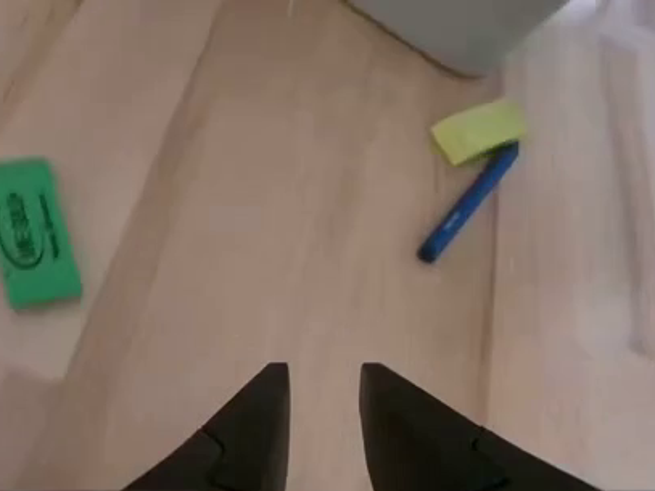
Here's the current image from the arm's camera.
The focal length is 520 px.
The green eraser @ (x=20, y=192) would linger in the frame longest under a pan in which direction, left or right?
left
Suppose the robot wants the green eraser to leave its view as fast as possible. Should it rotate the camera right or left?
right
